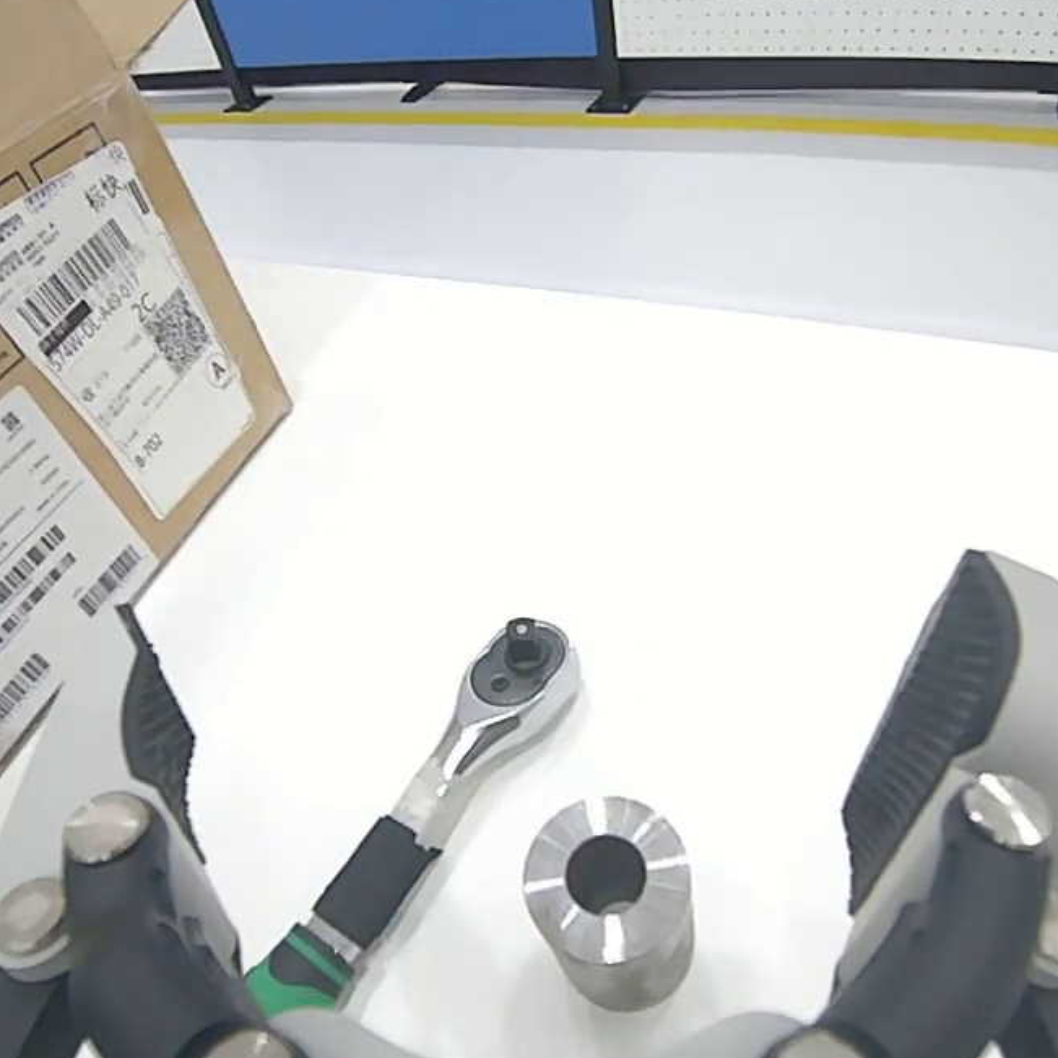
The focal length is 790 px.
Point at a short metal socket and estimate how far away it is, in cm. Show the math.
Position in the image: (607, 904)
Edge pixels: (526, 908), (692, 900)
Size in the image = √((692 − 526)² + (908 − 900)²) = 166 px
Actual size ≈ 3.7 cm
Distance = focal length × actual size ÷ size in the image = 790 × 3.7 ÷ 166 = 17.6 cm
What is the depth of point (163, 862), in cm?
7.7
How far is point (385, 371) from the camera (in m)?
0.41
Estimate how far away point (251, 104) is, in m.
2.77
